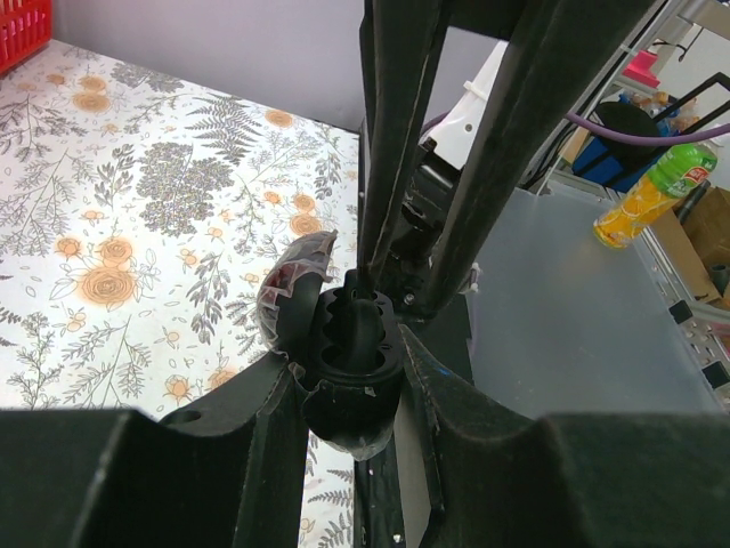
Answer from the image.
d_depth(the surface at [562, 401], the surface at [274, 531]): 16.6 inches
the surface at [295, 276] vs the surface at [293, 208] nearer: The surface at [295, 276]
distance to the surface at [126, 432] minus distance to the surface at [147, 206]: -17.1 inches
